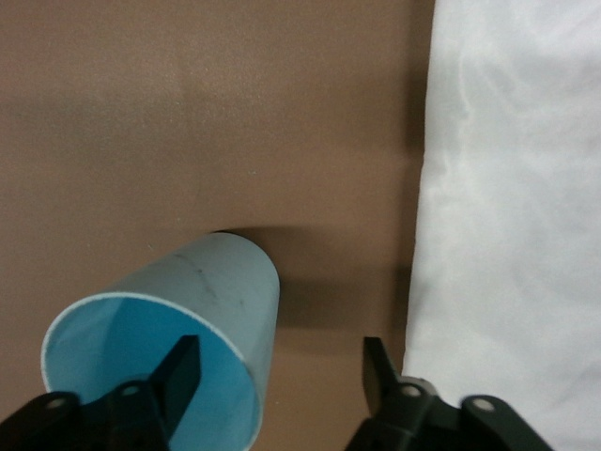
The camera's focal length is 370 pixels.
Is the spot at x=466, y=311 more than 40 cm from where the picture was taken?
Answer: No
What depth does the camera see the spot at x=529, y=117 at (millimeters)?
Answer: That's 143 mm.
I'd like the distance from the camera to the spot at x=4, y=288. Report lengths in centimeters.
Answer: 22.1 cm from the camera.
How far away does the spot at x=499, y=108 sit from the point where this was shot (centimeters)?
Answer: It's about 14.4 cm away.
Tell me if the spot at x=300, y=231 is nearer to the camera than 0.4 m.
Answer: Yes
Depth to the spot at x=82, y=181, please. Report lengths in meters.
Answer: That's 0.190 m.
